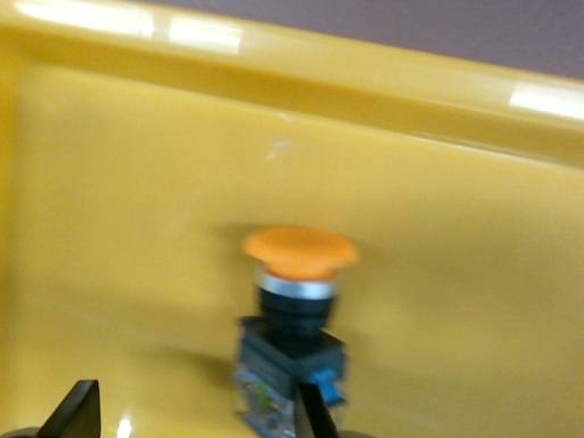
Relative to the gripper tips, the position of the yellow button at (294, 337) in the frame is higher.
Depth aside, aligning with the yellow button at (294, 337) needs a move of 34 mm right and 24 mm up.
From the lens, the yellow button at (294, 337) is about 163 mm away.
